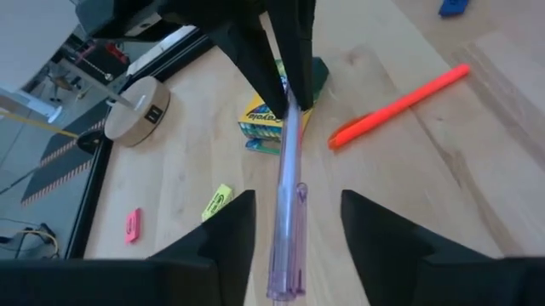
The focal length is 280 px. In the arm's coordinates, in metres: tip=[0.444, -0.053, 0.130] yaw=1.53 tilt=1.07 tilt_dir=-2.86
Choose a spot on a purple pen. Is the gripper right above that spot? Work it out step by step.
Purple pen: at (288, 212)
Spot straight below the gripper: (299, 203)
Error right in the picture ≈ -0.001 m
Error up in the picture ≈ -0.007 m
Picture right, in the arm's axes = (cos(yaw), sin(yaw)) = (cos(1.53), sin(1.53)) = (0.041, 0.999)
Picture up, in the arm's axes = (-sin(yaw), cos(yaw)) = (-0.999, 0.041)
Move = error right * picture right + error up * picture up = -0.001 * (0.041, 0.999) + (-0.007) * (-0.999, 0.041) = (0.007, -0.001) m
New position = tip + move = (0.444, -0.053) + (0.007, -0.001) = (0.451, -0.054) m
Length of the move = sqrt(0.007^2 + (-0.001)^2) = 0.007 m
Lined up (within 0.02 m)? 0.007 < 0.02, so yes
